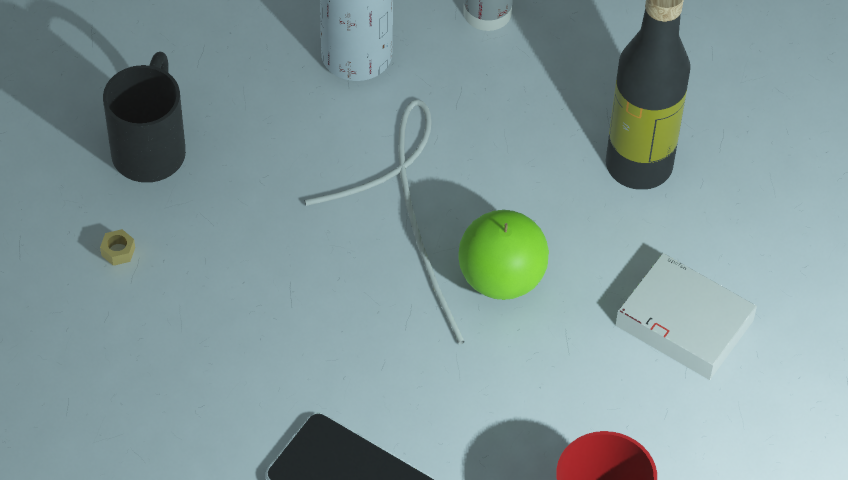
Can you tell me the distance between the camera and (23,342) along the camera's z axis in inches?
81.62

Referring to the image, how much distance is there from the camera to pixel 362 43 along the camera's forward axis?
7.161ft

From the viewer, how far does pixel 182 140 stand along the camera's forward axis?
215.9 cm

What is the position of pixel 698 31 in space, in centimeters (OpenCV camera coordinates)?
(25.1, -19.1, 227.4)

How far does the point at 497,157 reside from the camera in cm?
218.9

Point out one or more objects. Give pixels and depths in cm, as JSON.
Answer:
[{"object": "bottle", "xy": [649, 100], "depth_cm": 206.7}, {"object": "box", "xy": [686, 316], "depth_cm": 207.0}]

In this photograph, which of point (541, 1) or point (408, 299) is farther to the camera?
point (541, 1)

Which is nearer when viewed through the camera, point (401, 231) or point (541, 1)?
point (401, 231)

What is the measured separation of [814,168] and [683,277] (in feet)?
0.61

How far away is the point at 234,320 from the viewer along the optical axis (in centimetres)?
208.9

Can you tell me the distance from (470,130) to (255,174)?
19.5 centimetres

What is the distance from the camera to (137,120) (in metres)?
2.19

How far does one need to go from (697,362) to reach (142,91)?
1.753 ft

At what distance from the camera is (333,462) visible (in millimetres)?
2006

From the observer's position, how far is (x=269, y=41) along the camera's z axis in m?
2.26

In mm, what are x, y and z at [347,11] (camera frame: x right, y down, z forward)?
(-66, -197, 2147)

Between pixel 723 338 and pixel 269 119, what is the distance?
0.45 metres
